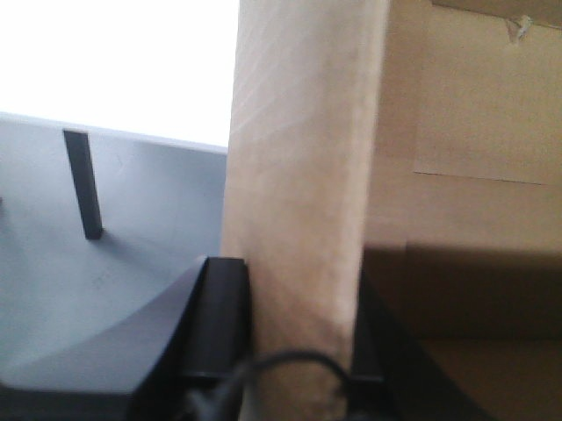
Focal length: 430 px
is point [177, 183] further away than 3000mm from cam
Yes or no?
No
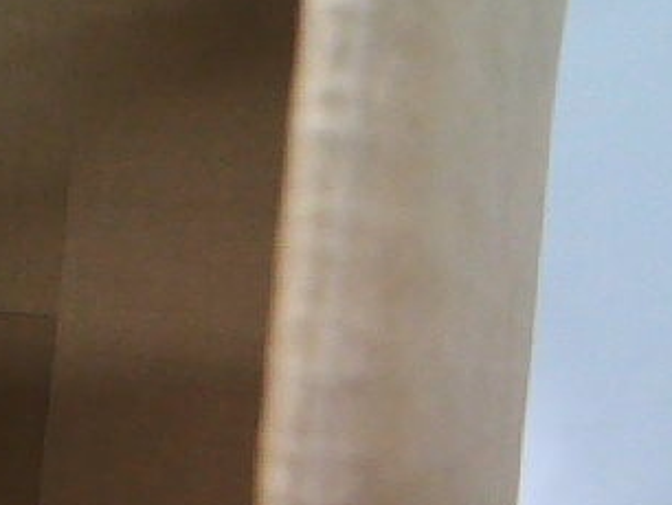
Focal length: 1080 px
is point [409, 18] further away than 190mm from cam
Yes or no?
No
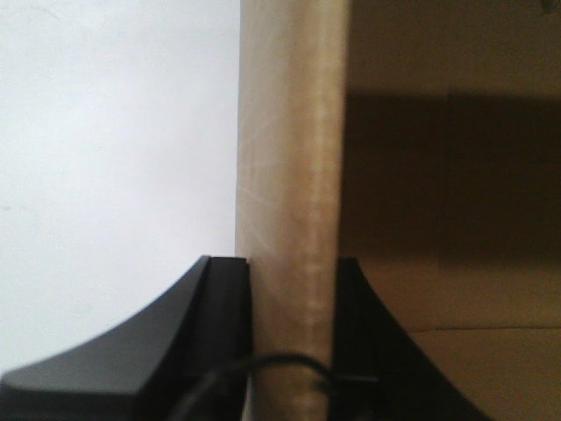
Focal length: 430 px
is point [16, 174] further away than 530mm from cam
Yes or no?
No
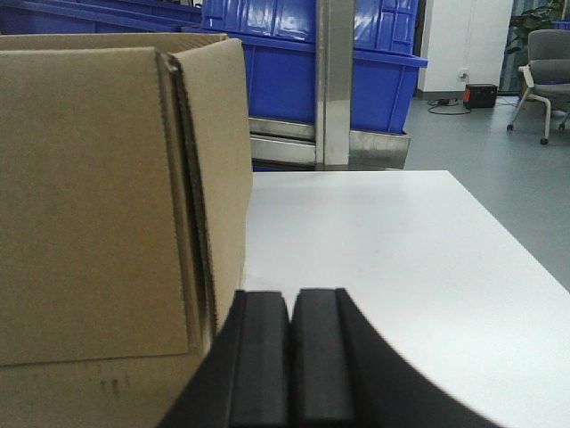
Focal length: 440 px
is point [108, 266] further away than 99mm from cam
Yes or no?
Yes
